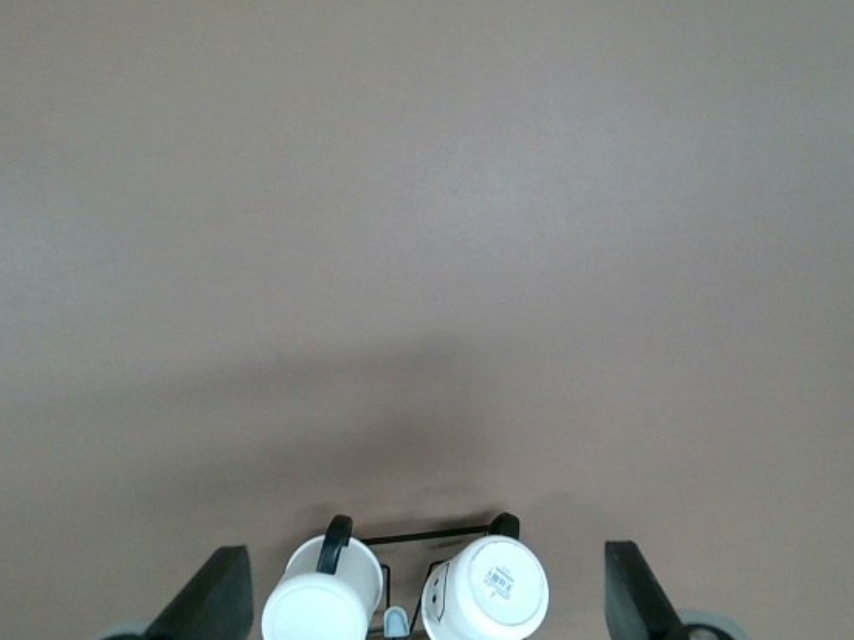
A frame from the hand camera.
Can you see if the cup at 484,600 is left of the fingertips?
no
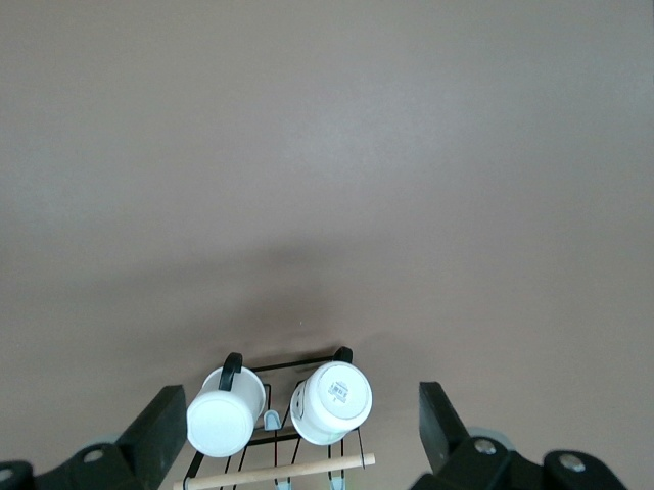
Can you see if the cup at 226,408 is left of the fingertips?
yes
